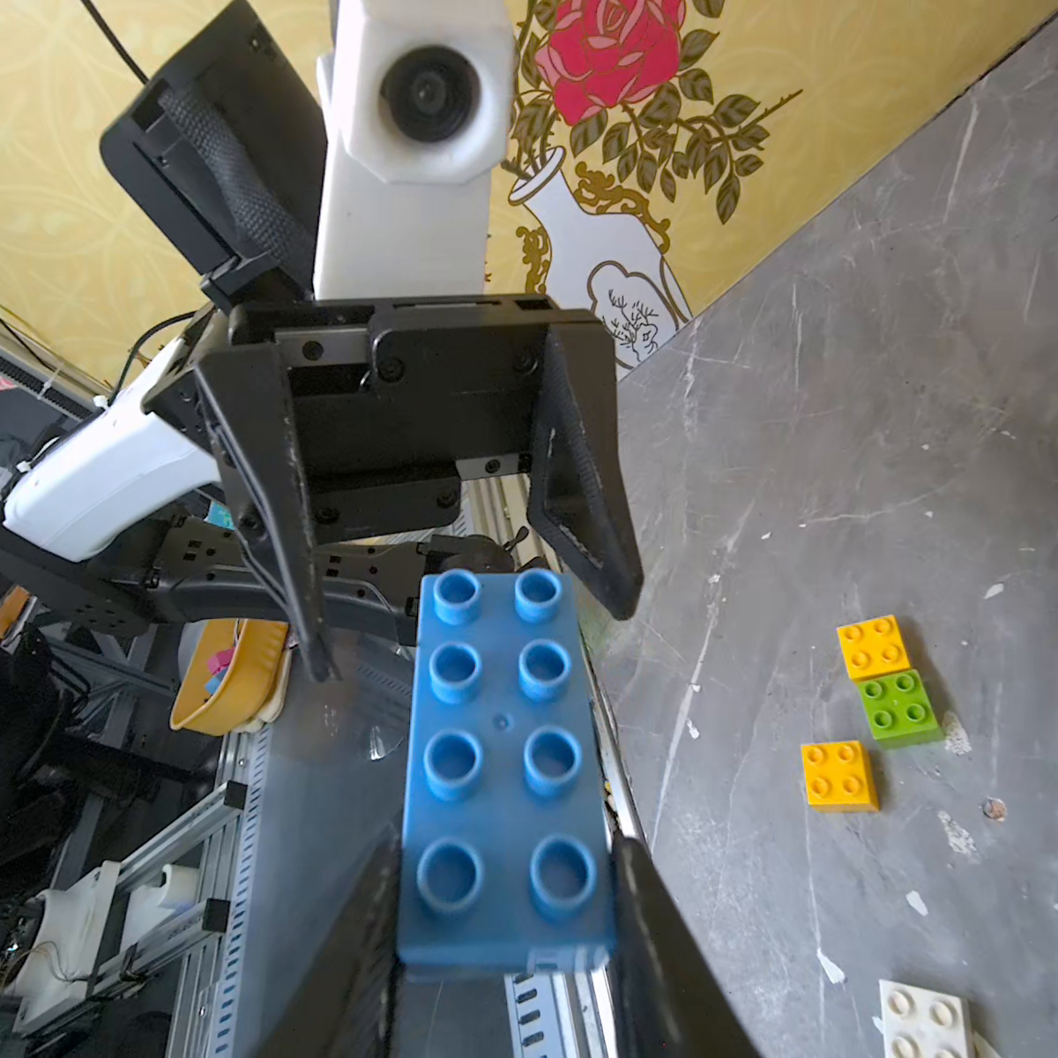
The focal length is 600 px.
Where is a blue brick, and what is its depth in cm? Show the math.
Pixel: (502, 750)
Edges: (406, 772), (603, 772)
Size in pixels = 603 − 406 = 197 px
Physical size ≈ 3.1 cm
Depth = focal length × physical size / size in pixels = 600 × 3.1 / 197 = 9.4 cm
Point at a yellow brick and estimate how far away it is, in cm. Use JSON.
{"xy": [873, 646], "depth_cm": 35.2}
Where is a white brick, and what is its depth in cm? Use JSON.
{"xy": [924, 1017], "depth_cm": 26.8}
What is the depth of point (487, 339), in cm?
16.3
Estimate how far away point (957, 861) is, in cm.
29.9
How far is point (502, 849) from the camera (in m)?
0.087
